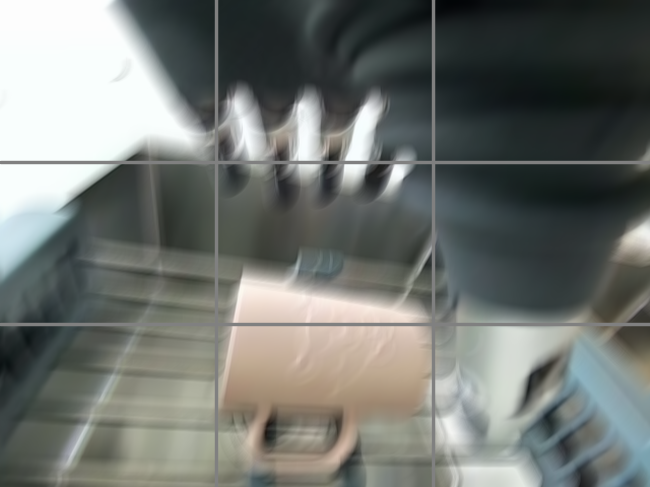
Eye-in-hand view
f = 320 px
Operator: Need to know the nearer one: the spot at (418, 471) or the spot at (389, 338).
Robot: spot at (389, 338)
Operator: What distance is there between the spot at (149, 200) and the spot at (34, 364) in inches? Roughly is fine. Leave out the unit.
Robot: 8
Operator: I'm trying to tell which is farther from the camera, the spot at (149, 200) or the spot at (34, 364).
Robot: spot at (149, 200)
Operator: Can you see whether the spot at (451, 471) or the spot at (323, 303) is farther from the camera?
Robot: spot at (451, 471)
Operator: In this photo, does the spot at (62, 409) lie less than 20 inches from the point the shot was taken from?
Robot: Yes.
